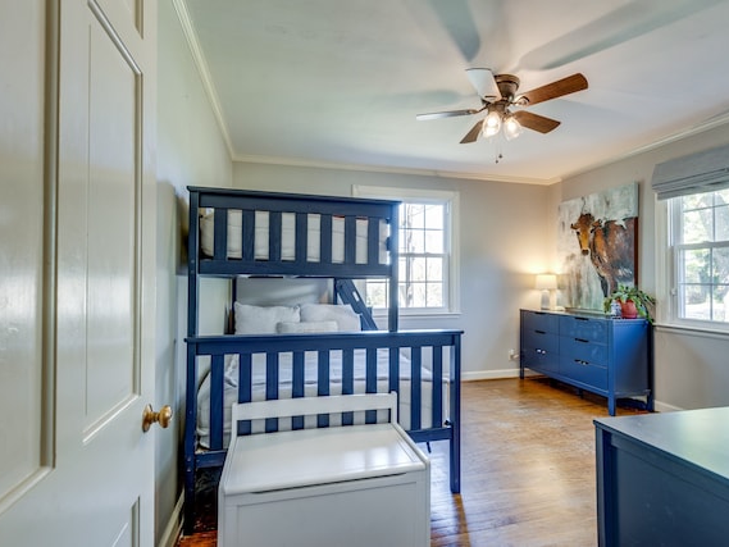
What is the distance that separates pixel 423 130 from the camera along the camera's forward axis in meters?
3.22

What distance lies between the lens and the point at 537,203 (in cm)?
482

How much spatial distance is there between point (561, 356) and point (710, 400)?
1183 millimetres

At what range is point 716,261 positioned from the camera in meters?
3.06

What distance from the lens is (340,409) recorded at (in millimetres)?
1917

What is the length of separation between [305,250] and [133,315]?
3.93ft

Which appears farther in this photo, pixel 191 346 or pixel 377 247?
pixel 377 247

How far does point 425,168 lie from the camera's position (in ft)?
14.4

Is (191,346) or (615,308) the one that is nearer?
(191,346)

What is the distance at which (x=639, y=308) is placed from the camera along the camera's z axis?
3518 mm

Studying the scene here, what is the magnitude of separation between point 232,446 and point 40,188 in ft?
4.86

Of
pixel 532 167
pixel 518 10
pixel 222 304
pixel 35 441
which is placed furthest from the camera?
pixel 532 167

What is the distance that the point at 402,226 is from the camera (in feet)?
14.8

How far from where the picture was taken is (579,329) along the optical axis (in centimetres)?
371

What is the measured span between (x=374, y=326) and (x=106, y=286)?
332 cm

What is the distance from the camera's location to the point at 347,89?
2.55 metres

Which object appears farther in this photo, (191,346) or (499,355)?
(499,355)

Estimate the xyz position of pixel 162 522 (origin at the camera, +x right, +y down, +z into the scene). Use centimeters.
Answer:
(-86, 105, 158)

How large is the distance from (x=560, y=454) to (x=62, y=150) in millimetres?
3101

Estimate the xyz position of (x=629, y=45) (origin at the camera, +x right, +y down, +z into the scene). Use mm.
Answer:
(1447, -1244, 2026)

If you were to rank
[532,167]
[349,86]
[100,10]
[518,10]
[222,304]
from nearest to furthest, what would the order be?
[100,10] → [518,10] → [349,86] → [222,304] → [532,167]

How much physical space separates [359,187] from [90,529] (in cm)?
394

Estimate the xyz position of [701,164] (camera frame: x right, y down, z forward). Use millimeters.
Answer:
(2739, -886, 3018)
